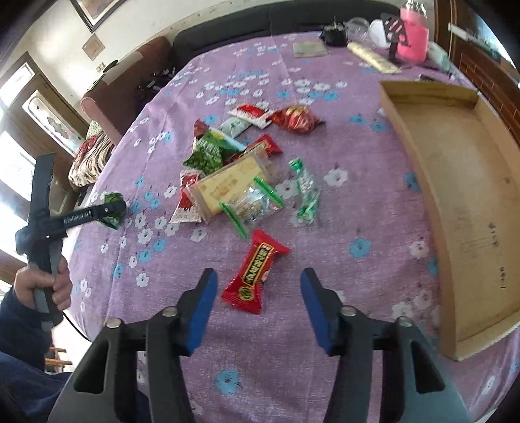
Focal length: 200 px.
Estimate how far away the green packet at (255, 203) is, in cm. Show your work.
True size: about 5.0 cm
Edges: (231, 221), (274, 190)
Size in pixels = sqrt((274 - 231)^2 + (221 - 190)^2) = 53 px
Depth = focal length * true size / size in pixels = 200 * 5.0 / 53 = 18.9 cm
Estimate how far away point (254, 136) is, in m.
0.246
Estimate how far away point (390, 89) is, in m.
0.175
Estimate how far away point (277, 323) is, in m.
0.146
